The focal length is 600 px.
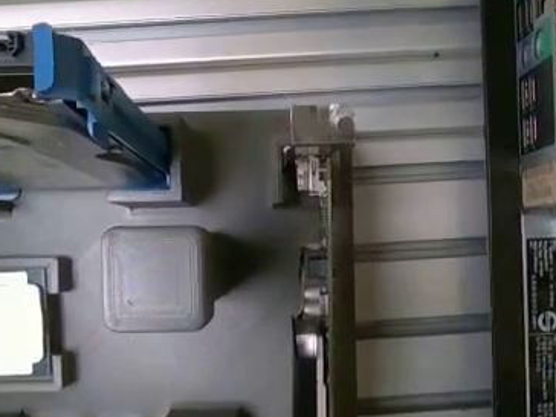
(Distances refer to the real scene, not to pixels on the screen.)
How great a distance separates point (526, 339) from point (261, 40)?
0.652ft

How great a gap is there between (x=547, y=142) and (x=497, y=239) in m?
0.053

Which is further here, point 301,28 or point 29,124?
point 301,28

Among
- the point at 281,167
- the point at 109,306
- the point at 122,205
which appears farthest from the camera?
the point at 122,205

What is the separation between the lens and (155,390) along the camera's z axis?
29.6 centimetres

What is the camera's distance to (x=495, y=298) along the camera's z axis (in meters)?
0.286

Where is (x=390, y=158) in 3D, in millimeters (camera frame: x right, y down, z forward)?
(57, -25, 308)

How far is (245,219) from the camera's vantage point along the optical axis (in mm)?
301

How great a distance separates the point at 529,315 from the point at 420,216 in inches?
2.82

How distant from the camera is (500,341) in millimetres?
284

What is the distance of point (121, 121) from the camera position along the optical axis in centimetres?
20.1

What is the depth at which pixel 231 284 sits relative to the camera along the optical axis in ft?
0.980

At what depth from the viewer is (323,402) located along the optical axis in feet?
0.722

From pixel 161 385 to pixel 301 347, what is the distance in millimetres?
104

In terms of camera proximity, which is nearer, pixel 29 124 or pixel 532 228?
pixel 29 124

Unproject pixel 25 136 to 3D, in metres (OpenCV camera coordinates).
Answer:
(-0.076, -0.021, 0.185)

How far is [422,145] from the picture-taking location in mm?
308

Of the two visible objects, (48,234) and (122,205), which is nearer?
(122,205)

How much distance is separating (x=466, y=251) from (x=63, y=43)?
0.729ft

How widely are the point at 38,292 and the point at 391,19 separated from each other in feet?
0.724

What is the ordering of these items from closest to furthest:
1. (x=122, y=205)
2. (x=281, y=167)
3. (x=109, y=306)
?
(x=109, y=306) < (x=281, y=167) < (x=122, y=205)

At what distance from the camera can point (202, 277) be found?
0.162 meters

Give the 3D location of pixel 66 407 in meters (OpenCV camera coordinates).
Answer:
(-0.107, 0.100, 0.297)
